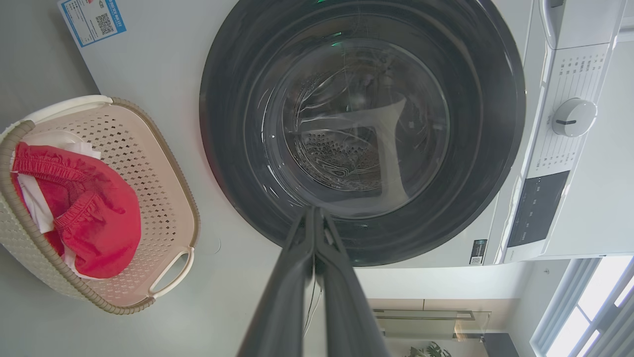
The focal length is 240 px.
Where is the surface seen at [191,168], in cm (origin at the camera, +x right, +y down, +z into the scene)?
(-21.4, -4.0, 41.4)

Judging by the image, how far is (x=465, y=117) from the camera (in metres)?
0.307

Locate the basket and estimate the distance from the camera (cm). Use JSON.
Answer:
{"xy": [163, 163], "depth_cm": 39.5}

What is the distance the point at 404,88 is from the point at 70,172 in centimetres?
45.2

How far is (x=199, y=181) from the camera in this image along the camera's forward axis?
0.426 m

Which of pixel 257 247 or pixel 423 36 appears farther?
pixel 257 247

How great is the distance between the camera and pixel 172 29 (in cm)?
31.7

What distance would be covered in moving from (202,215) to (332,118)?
301 mm

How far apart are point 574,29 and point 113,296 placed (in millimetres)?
699

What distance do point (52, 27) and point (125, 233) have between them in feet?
1.042

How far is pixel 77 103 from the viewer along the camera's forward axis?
258 mm

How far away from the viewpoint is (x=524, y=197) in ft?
1.211

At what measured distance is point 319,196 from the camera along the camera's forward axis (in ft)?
1.482

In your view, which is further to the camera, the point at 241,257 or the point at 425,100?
the point at 241,257

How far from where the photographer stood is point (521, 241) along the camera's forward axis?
0.417 metres

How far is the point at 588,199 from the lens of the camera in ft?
1.224

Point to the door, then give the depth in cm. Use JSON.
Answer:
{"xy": [361, 129], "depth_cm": 39.9}

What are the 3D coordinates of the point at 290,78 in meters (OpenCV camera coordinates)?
(-0.040, -0.170, 0.362)

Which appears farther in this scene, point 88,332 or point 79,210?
point 88,332
